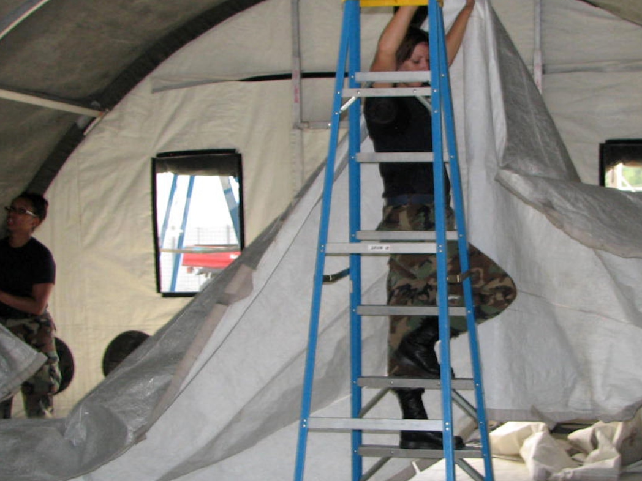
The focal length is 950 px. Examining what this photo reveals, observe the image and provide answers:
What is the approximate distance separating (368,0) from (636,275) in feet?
4.32

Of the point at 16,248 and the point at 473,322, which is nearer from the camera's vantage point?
the point at 473,322

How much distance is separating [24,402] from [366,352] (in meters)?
2.06

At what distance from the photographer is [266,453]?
3.77 meters

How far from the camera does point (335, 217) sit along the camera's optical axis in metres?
3.60

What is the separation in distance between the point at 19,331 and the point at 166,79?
7.34ft

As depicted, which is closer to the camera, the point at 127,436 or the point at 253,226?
the point at 127,436

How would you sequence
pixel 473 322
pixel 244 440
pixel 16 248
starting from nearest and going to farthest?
pixel 473 322 → pixel 244 440 → pixel 16 248

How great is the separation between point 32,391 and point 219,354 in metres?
1.69

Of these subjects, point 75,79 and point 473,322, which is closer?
point 473,322

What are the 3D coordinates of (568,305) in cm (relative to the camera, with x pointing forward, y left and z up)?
(342, -91, -24)

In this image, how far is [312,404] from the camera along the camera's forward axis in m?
3.74

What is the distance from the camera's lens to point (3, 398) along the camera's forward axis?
14.4 ft

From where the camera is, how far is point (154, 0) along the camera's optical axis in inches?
232

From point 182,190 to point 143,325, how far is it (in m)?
0.95

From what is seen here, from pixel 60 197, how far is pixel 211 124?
1.18 m

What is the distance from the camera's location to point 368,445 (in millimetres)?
3251

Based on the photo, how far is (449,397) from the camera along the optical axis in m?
2.72

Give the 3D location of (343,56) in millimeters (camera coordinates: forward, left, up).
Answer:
(3016, -75, 580)

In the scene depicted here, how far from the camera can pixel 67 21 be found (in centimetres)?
561

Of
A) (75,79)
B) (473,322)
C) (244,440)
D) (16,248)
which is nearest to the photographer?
(473,322)

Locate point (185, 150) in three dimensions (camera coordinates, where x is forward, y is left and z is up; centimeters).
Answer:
(641, 89, 59)

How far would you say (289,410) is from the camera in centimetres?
372
